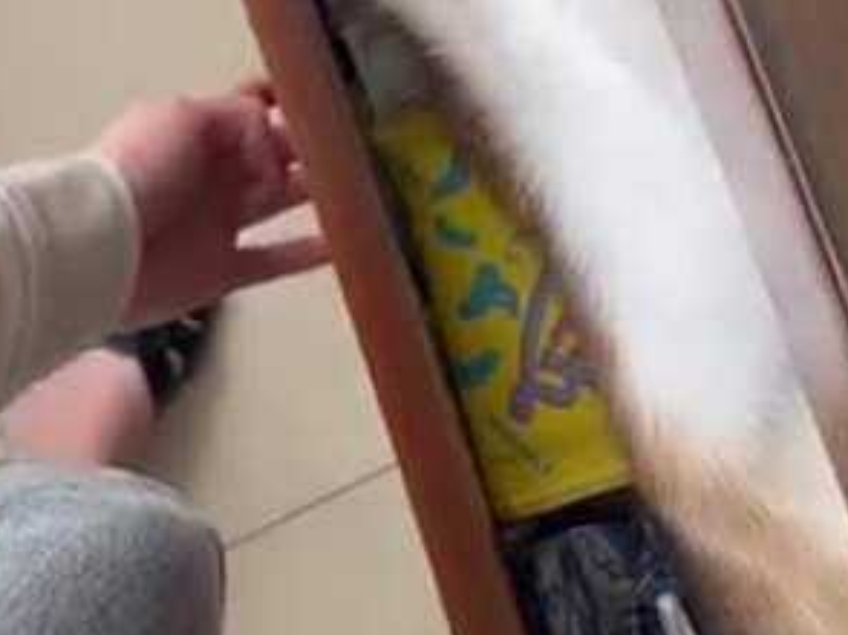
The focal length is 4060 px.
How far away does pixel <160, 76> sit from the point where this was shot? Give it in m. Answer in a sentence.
Pixel <160, 76> appears at a camera distance of 2.2 metres.

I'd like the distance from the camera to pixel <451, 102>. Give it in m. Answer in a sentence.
From the lens, pixel <451, 102> is about 1.7 metres away.

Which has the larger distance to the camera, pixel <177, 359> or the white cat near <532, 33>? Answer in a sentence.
Between pixel <177, 359> and the white cat near <532, 33>, the object deeper in the scene is pixel <177, 359>.

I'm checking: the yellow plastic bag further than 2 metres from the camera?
no

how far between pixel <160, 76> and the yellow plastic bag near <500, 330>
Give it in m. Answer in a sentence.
The 3D distance between pixel <160, 76> and the yellow plastic bag near <500, 330> comes to 0.6 metres.

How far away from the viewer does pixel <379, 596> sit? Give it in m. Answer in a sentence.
The camera sees pixel <379, 596> at a depth of 2.1 metres.

